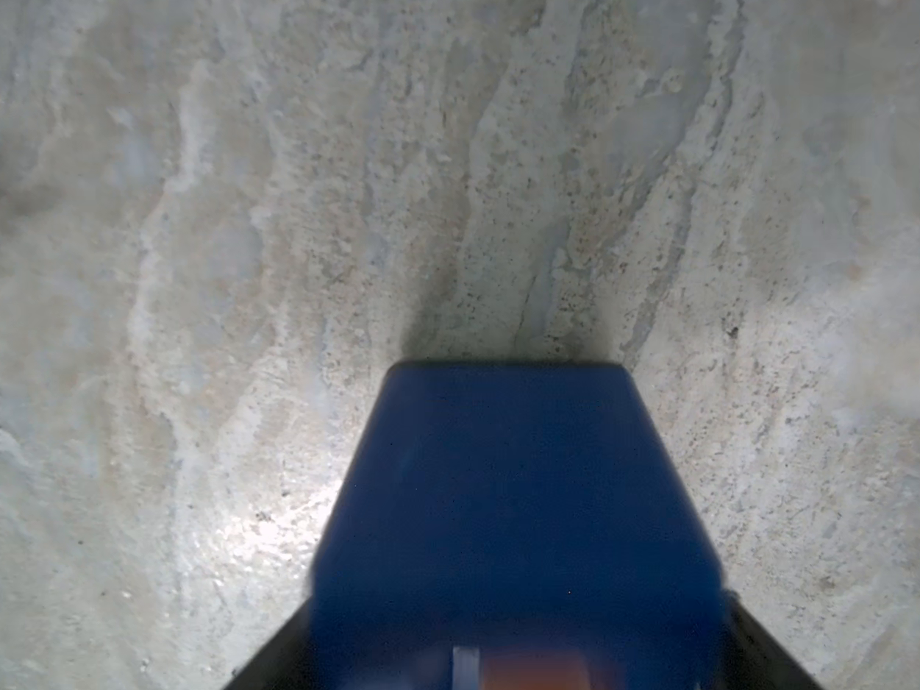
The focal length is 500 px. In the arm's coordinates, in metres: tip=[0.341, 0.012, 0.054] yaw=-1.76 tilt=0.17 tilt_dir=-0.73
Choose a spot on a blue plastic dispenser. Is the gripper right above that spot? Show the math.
Blue plastic dispenser: at (515, 518)
Where the gripper would land: (495, 470)
Offset right in the image ~ 0.001 m
Offset up in the image ~ 0.028 m, ignoring height (the point only appears below the landing spot because of the viewpoint)
Image right, in the arm's axes = (cos(yaw), sin(yaw)) = (cos(-1.76), sin(-1.76)) = (-0.188, -0.982)
Image up, in the arm's axes = (-sin(yaw), cos(yaw)) = (0.982, -0.188)
Move = offset right * image right + offset up * image up = 0.001 * (-0.188, -0.982) + 0.028 * (0.982, -0.188) = (0.027, -0.006) m
New position = tip + move = (0.341, 0.012) + (0.027, -0.006) = (0.368, 0.006) m
Length of the move = sqrt(0.027**2 + (-0.006)**2) = 0.028 m
Lined up (within 0.02 m)? 0.028 >= 0.02, so no
